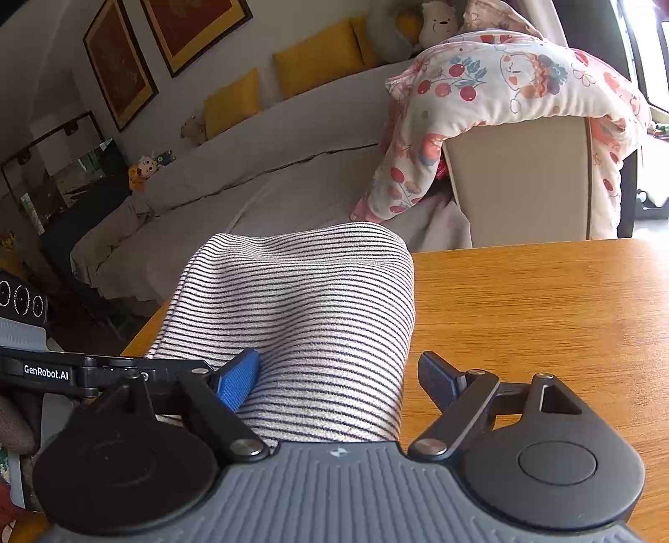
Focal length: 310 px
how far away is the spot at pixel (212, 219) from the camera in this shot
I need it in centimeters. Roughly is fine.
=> About 101 centimeters.
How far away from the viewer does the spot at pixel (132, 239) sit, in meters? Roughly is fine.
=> About 1.53 meters.
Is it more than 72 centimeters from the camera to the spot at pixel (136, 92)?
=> Yes.
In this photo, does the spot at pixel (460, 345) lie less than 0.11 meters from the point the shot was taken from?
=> No.
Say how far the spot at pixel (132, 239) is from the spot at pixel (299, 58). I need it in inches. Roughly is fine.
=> About 52 inches.
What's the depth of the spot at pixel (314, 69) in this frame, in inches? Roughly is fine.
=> About 42 inches.
